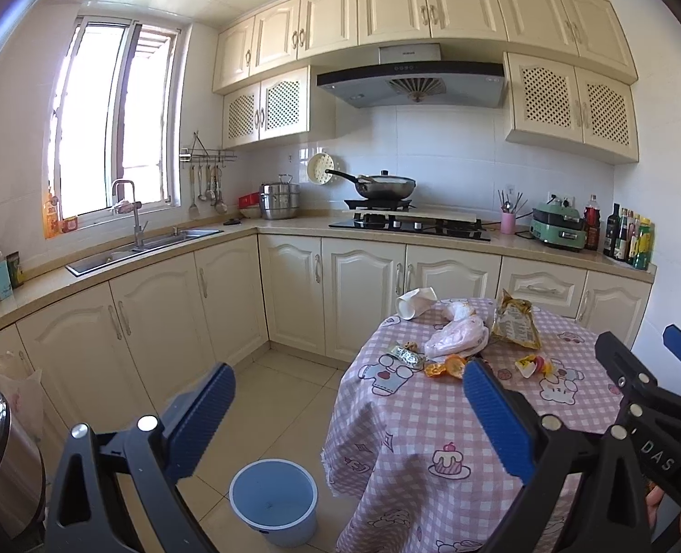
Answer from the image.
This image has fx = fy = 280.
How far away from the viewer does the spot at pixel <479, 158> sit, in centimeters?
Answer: 139.7 cm
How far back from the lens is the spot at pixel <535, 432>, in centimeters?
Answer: 6.4 cm
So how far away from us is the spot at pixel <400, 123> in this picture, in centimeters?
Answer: 154.0 cm
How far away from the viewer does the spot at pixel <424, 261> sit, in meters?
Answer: 1.153 m
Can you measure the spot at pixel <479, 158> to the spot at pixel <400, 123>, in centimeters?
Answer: 53.0 cm
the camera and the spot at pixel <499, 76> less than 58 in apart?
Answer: yes
